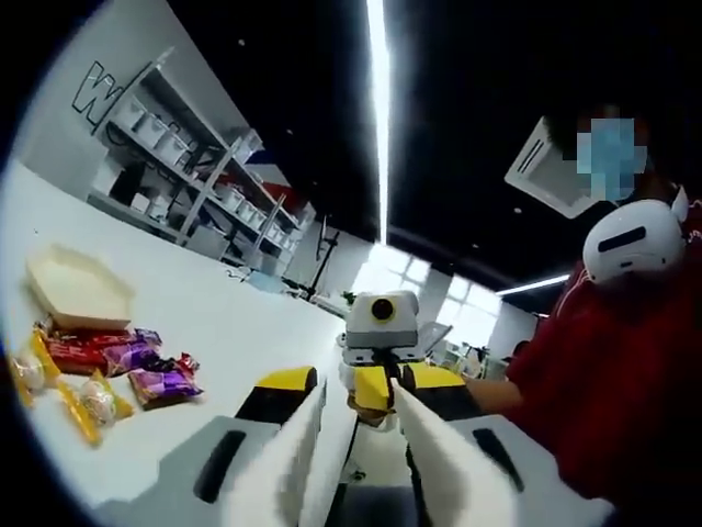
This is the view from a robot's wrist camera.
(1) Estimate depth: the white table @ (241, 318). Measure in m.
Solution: The depth is 0.561 meters.
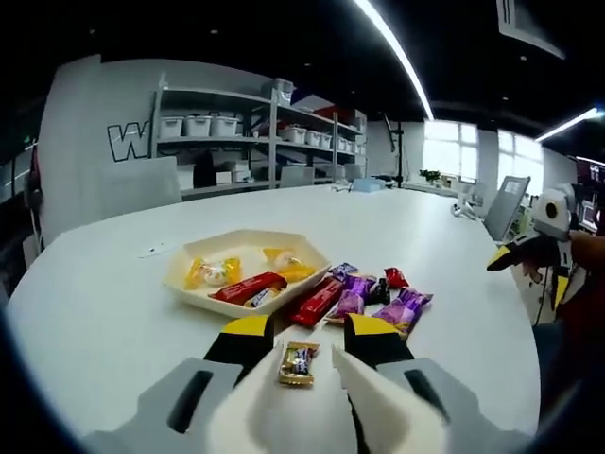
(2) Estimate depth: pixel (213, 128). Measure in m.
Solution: The depth is 1.790 meters.
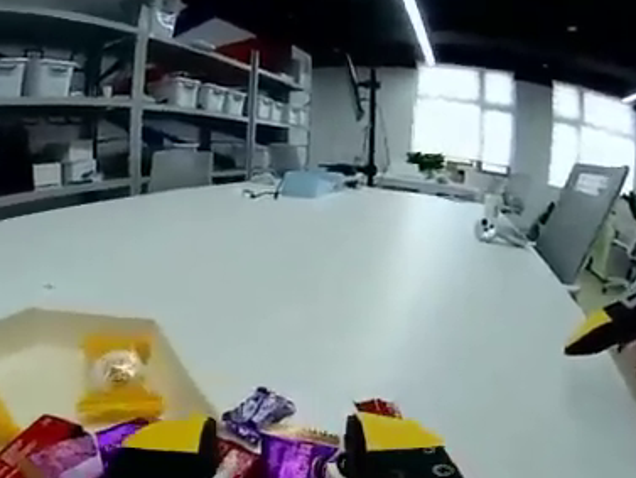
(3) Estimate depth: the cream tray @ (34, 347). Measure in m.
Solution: The depth is 0.193 meters.
